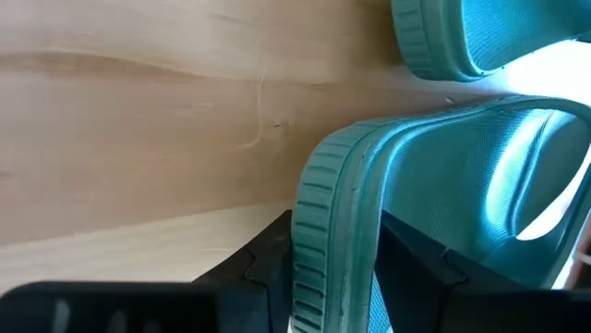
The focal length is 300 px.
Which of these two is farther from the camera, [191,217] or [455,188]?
[455,188]

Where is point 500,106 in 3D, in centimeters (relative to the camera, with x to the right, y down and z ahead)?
(10.9, -3.4, 16.0)

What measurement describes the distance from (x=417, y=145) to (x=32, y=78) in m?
0.140

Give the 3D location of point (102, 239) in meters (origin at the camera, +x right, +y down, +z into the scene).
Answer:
(-0.062, 0.022, 0.093)

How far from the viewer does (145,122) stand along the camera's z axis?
0.294ft

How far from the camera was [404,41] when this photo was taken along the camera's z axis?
112 mm

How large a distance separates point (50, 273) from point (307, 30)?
0.374 ft

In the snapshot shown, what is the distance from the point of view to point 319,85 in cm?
11.8

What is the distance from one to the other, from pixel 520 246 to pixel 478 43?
0.153 meters

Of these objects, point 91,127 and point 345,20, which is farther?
point 345,20

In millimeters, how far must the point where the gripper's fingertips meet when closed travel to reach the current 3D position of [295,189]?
24

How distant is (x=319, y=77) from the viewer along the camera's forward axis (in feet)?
0.385

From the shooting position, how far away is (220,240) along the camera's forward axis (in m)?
0.116

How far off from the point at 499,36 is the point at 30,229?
179mm

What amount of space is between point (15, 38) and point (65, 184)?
3.8 centimetres

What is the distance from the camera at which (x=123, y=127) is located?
8.7 cm

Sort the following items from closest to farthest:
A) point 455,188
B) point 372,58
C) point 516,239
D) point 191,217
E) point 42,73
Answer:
point 42,73, point 191,217, point 372,58, point 455,188, point 516,239

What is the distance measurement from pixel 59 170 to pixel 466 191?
185 millimetres

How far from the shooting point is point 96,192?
8.8 cm

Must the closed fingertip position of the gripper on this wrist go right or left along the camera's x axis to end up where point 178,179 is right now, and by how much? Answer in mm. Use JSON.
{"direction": "left", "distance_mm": 50}

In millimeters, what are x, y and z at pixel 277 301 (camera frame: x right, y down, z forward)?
(-5, 32, 73)

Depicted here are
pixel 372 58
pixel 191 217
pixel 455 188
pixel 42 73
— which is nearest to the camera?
pixel 42 73

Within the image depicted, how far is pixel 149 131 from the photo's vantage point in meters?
0.091

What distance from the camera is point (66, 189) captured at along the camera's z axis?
84mm

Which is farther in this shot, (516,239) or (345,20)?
(516,239)

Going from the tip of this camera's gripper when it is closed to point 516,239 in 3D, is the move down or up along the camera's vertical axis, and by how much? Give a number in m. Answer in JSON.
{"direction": "down", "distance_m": 0.029}

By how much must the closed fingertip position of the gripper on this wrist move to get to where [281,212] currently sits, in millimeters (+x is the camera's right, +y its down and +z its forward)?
(-17, -1, 18)
